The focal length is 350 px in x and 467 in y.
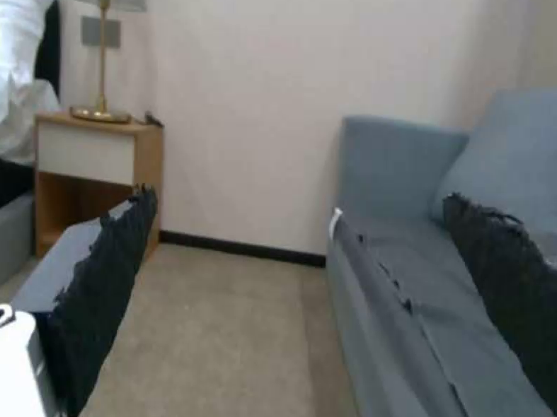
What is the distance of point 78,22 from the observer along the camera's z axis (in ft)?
5.01

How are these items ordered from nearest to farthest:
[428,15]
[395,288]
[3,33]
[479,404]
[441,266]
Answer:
1. [479,404]
2. [395,288]
3. [441,266]
4. [3,33]
5. [428,15]

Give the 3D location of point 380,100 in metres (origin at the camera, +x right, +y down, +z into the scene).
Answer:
(0.471, -0.377, 1.589)

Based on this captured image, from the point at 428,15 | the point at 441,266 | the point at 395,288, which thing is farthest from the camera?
the point at 428,15

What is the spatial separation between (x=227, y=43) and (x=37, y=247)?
3.347 ft

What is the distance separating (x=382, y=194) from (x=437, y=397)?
102.6 centimetres

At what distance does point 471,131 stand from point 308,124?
0.70 metres

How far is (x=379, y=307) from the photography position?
772 millimetres

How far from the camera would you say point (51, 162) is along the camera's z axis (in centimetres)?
128.5

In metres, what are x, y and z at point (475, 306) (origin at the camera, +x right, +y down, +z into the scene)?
(0.413, 0.154, 0.730)

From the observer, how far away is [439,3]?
59.85 inches

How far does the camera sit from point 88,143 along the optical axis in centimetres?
127.3

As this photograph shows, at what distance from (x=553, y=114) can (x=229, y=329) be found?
43.29 inches

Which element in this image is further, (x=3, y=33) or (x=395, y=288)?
(x=3, y=33)

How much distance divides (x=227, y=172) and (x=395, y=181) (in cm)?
76.4

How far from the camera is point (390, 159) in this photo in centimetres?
146.9

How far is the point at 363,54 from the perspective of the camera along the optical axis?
1.56 meters

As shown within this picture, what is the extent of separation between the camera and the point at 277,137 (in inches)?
63.77

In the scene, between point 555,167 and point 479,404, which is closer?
point 479,404

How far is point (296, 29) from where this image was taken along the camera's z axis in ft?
5.07

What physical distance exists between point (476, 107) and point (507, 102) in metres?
0.37

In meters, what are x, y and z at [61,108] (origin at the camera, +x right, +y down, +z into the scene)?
(-1.013, -0.351, 1.565)
